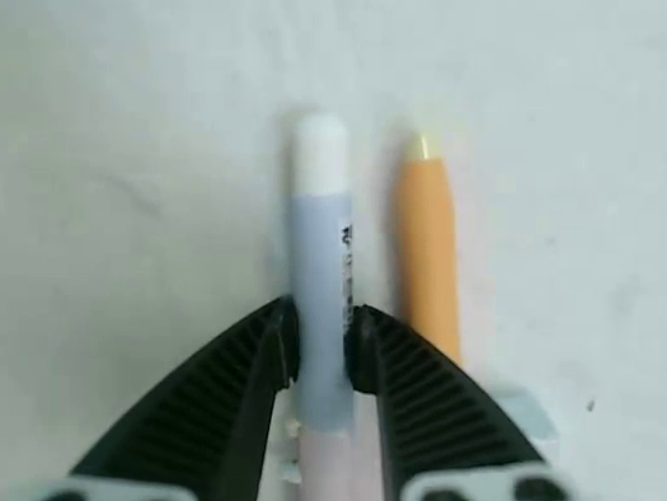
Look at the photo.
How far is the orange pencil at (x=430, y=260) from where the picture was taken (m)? 0.128 m.
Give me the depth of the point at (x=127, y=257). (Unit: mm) 139 mm.
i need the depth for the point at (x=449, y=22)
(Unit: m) 0.121 m.
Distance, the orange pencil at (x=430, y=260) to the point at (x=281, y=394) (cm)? 4.7 cm.
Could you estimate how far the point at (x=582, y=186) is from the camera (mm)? 128 mm.
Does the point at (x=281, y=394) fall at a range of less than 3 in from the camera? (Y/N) N.
